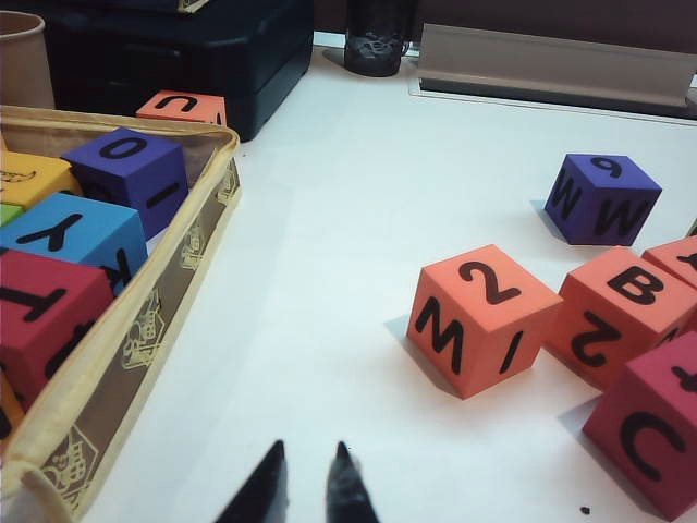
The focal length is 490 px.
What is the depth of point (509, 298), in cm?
23.9
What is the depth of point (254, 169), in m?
0.418
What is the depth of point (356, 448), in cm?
22.6
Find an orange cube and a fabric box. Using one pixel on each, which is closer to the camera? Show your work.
Orange cube: pixel (479, 318), depth ≈ 22.7 cm
Fabric box: pixel (163, 294), depth ≈ 25.7 cm
Comparison: 22.7 < 25.7
Closer: orange cube
